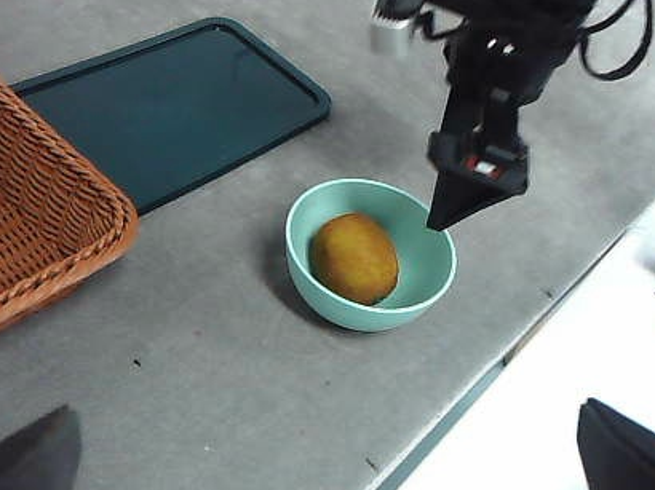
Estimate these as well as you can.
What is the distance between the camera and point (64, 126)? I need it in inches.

~22.5 inches

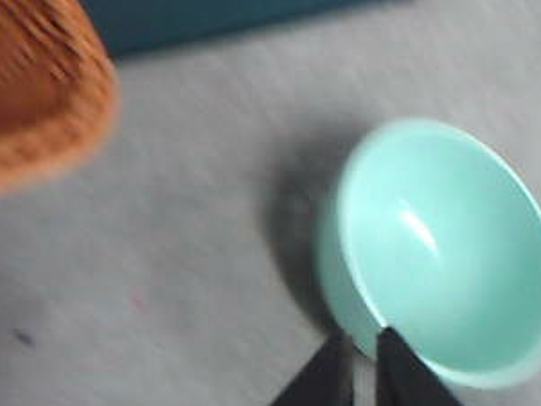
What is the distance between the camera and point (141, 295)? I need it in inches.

~13.2 inches

